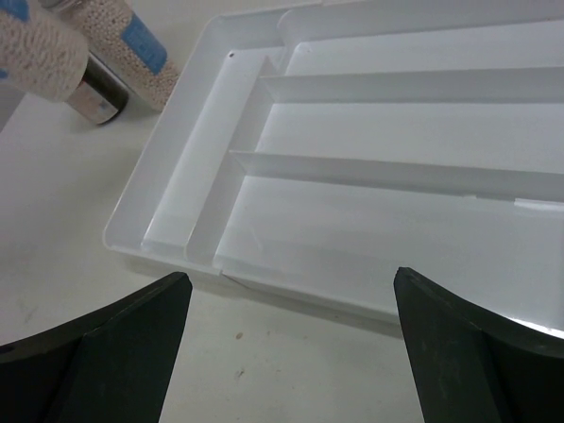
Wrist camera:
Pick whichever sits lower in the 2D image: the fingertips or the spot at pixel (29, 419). the spot at pixel (29, 419)
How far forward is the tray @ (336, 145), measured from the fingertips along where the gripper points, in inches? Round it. 7 inches
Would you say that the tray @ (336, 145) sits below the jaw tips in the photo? no
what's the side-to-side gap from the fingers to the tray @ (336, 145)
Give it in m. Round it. right by 0.03 meters
